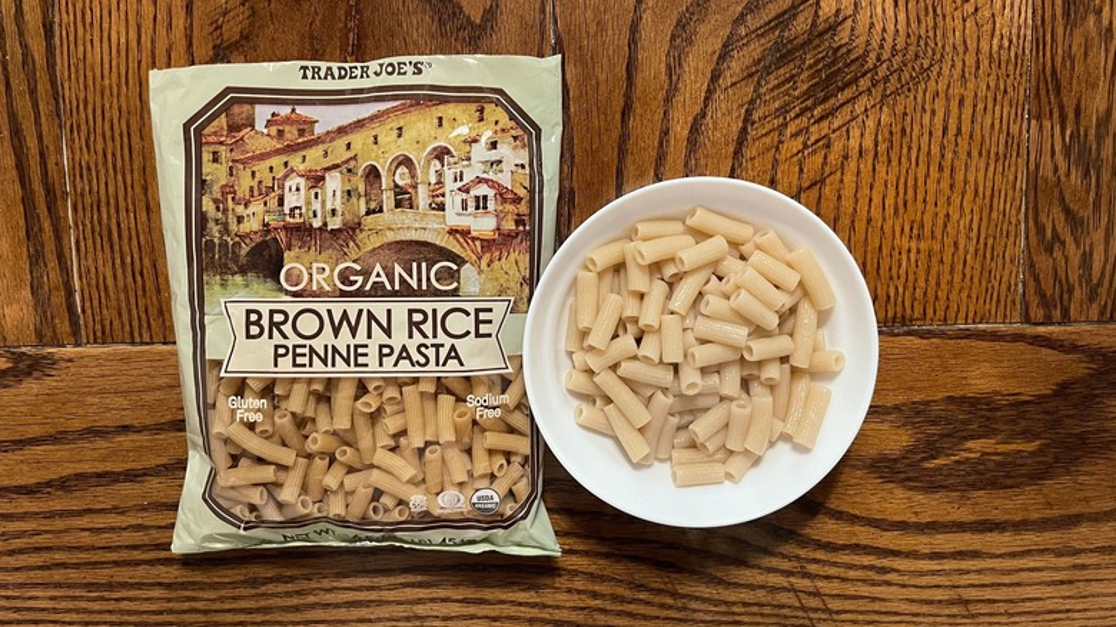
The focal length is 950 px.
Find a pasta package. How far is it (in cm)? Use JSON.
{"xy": [356, 297], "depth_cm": 46.8}
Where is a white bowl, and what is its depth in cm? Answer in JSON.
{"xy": [781, 455], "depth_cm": 48.0}
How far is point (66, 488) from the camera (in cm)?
49.9
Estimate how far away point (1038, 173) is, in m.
0.497
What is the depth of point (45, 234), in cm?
49.1
